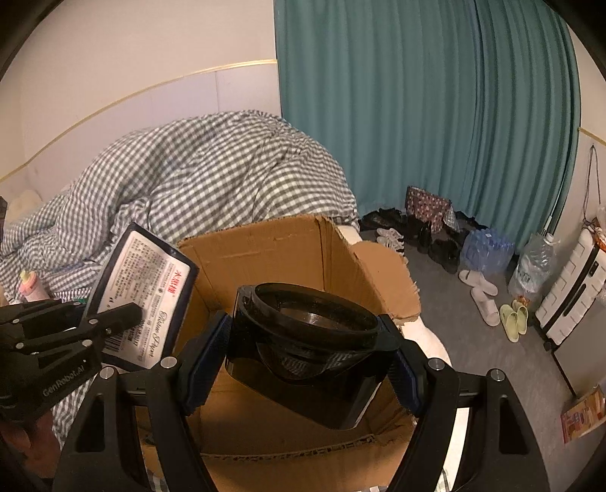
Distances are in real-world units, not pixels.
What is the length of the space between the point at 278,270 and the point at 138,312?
23.4 centimetres

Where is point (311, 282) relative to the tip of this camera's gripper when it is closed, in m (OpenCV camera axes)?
(0.013, 0.011, 0.257)

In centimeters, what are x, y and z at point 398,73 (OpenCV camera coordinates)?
(61.4, -116.1, 107.4)

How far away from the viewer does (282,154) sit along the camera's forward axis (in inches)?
19.52

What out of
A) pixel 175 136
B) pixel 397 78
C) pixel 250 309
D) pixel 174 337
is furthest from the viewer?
pixel 397 78

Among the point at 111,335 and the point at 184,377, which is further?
the point at 111,335

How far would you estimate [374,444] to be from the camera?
95 millimetres

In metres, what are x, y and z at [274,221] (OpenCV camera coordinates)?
(-0.039, -0.043, 0.314)

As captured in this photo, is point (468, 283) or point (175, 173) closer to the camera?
point (175, 173)

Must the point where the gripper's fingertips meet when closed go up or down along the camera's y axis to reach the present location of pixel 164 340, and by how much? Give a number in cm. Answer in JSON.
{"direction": "down", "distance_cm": 3.4}

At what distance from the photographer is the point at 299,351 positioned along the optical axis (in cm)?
7.8

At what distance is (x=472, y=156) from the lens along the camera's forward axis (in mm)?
1446

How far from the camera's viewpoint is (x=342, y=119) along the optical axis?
48.36 inches

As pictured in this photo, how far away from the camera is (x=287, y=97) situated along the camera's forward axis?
1096 mm

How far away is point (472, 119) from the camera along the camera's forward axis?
1262 mm

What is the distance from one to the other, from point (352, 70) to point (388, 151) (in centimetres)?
62.2

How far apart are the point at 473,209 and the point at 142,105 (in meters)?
2.604

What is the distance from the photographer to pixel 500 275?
3.817 ft

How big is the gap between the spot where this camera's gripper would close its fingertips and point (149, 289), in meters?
0.129

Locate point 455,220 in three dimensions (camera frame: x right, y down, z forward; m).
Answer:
(1.202, -0.260, 1.558)

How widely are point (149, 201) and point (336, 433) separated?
52.2 cm

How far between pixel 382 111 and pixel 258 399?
5.210 ft

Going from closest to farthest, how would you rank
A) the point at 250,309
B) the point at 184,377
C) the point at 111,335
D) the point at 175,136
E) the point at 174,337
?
the point at 184,377 < the point at 250,309 < the point at 111,335 < the point at 174,337 < the point at 175,136

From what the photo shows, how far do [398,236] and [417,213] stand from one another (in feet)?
1.097

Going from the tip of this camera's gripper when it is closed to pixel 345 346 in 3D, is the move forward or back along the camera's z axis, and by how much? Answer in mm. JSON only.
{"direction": "back", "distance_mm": 52}

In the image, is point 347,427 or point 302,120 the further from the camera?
point 302,120

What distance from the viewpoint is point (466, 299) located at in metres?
1.063
